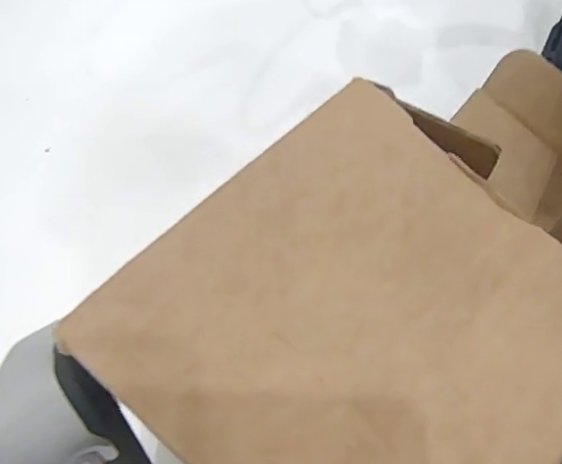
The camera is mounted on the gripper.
Checking: how far is point <374, 48> from my camera right now?
around 255 millimeters
Find out if point <111, 18> is farther than 100 millimeters from the camera
Yes or no?
yes
How far does point <455, 166> lie from the point of view of this shot?
around 106 millimeters
I want to know how far point <38, 31> is from the camera.
around 246 millimeters
Looking at this photo, what's the depth of point <223, 285>?
around 92 millimeters
Depth of point <197, 247> from the viewer?
around 97 millimeters
From the camera, how far is point <450, 426>?
around 79 millimeters
